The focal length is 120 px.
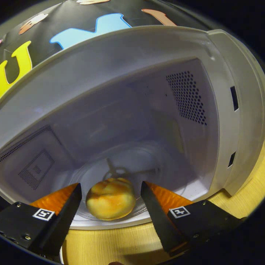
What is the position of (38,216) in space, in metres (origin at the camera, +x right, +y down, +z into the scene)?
(-0.062, 0.068, 0.043)

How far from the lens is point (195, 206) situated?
70 millimetres

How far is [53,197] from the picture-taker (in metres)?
0.084

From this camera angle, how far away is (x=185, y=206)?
0.075 m

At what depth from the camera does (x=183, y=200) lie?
92mm

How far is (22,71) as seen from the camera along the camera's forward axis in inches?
11.11

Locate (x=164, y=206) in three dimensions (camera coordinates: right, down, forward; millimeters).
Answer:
(32, 73, 85)

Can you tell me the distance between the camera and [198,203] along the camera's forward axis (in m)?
0.075

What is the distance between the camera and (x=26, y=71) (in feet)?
0.956

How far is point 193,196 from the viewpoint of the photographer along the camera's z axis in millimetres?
142

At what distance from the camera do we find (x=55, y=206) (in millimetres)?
70
